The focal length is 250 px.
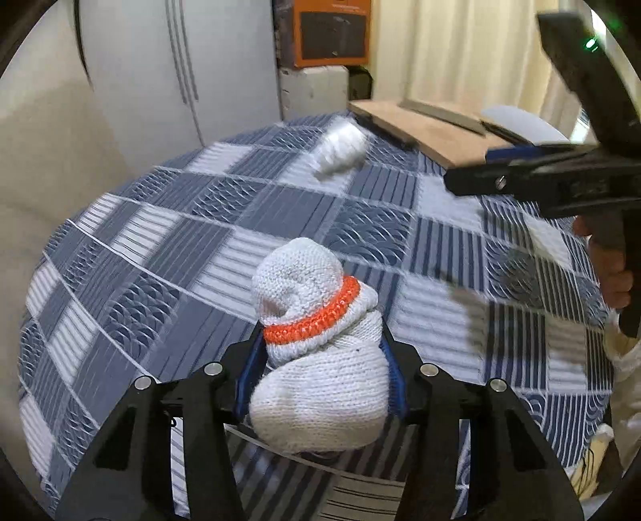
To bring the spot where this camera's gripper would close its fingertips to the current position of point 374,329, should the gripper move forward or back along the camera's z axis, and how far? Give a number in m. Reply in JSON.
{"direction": "back", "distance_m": 0.035}

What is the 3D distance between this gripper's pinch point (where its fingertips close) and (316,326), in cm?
4.7

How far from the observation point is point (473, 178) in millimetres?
110

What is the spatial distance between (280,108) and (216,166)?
49.94 inches

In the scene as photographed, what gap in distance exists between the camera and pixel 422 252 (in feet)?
0.65

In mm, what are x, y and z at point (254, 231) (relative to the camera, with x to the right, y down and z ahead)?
(-58, -27, 216)

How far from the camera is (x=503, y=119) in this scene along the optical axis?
17.51 inches

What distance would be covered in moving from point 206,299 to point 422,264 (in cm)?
17.4

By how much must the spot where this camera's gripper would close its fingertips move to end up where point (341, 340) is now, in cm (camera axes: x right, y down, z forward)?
(0.8, -0.5, -4.2)

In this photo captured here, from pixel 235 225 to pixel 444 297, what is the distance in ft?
0.63

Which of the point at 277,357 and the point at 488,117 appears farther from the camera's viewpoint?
the point at 488,117

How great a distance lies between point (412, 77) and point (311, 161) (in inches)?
40.96

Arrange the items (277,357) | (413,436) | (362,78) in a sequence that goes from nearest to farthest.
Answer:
(277,357)
(413,436)
(362,78)

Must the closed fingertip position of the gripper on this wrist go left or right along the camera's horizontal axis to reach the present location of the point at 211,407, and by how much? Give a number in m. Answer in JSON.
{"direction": "left", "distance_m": 0.030}

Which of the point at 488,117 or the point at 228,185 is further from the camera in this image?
the point at 488,117

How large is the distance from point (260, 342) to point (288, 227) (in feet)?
0.46

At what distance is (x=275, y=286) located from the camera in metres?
0.09

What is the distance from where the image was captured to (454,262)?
0.19 metres

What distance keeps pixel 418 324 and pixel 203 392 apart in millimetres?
144

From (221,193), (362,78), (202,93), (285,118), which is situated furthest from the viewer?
(285,118)

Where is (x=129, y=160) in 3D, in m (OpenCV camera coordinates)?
(-1.042, -0.554, 0.966)

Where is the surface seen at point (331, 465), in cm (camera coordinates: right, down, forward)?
(0.7, 11.8, 10.6)

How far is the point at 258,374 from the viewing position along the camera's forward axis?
8.3 cm

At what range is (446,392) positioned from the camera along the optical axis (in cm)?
6.2

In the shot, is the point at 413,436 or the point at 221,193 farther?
the point at 221,193

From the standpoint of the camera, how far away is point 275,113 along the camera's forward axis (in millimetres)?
1280

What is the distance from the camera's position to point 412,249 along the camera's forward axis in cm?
20.0
